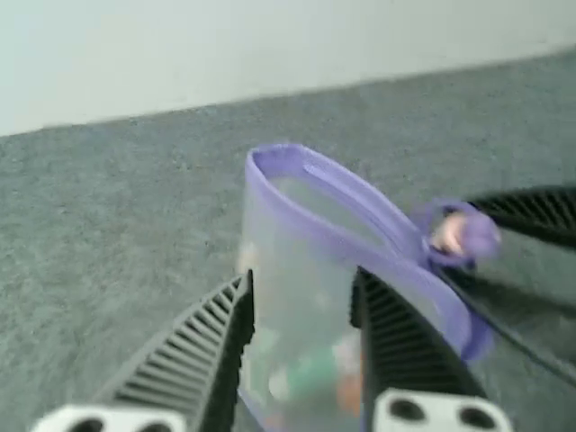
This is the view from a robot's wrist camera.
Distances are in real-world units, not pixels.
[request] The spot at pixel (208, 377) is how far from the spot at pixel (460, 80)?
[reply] ~24.5 inches.
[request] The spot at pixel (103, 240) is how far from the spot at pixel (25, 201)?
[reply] ~4.0 inches.
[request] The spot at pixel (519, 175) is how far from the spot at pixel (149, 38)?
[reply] ~17.7 inches.
